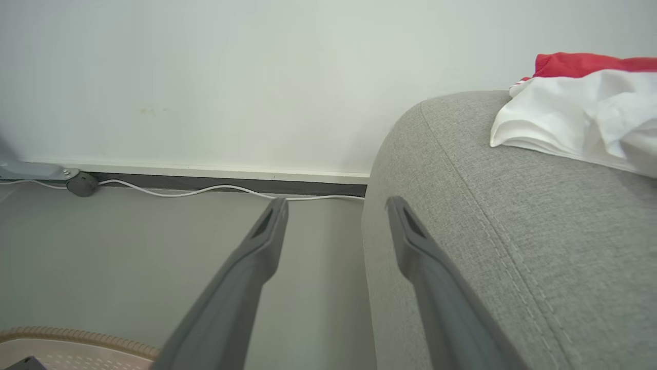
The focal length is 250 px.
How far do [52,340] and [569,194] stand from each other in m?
0.429

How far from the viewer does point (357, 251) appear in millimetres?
461

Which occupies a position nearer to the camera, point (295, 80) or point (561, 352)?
point (561, 352)

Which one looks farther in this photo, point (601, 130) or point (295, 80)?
point (295, 80)

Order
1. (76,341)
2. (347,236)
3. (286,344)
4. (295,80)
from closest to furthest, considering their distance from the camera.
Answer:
(76,341), (286,344), (295,80), (347,236)

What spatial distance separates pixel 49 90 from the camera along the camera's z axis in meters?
0.432

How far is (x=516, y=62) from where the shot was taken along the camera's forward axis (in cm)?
38.7

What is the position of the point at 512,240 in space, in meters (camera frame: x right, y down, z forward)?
(0.095, 0.029, 0.129)

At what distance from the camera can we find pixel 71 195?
54.1 cm

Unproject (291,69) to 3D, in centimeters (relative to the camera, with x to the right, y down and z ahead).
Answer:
(-6.0, -18.5, 40.7)

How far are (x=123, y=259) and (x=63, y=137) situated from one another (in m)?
0.301

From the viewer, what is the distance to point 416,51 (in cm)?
38.4

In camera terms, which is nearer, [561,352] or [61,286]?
[561,352]

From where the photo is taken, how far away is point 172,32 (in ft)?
1.226

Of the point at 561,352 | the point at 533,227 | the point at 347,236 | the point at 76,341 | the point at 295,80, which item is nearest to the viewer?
the point at 561,352

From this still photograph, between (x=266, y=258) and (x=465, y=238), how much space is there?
118 millimetres

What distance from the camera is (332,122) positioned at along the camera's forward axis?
18.39 inches

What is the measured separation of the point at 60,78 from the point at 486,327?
2.166ft

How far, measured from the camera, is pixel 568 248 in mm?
115

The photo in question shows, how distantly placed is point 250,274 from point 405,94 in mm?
426

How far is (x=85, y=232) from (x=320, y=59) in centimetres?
54.5

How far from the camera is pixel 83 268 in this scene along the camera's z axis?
418mm

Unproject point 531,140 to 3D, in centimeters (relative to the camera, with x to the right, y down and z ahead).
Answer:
(13.2, -2.9, 16.2)
